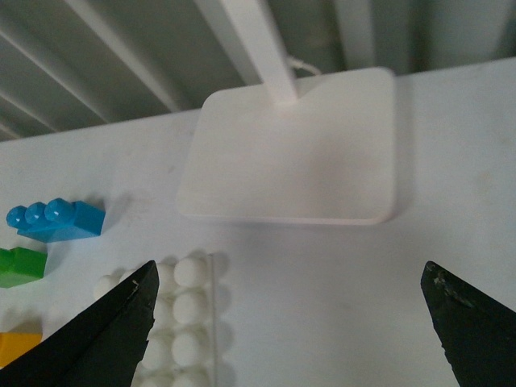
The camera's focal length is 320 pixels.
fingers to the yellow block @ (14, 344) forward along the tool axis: 0.133 meters.
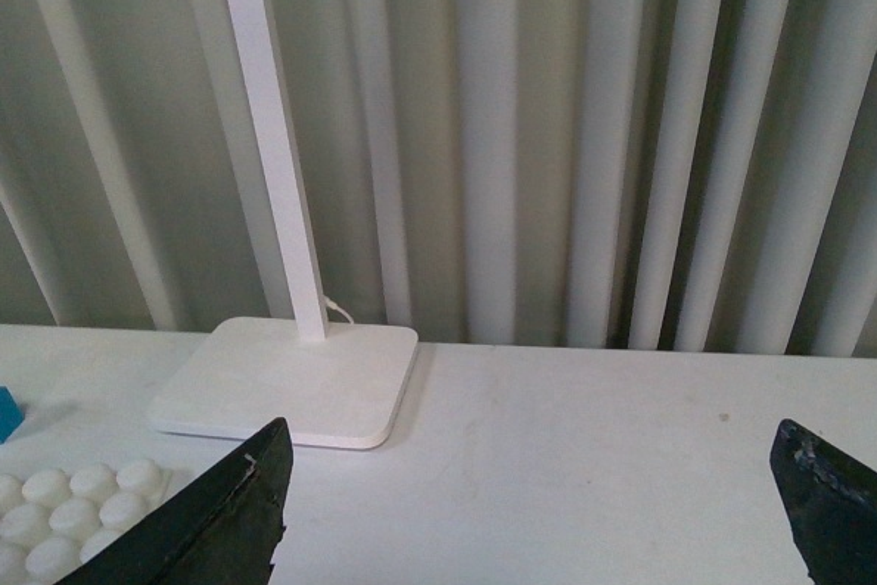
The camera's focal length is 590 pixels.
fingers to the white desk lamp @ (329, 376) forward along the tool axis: 0.346 meters.
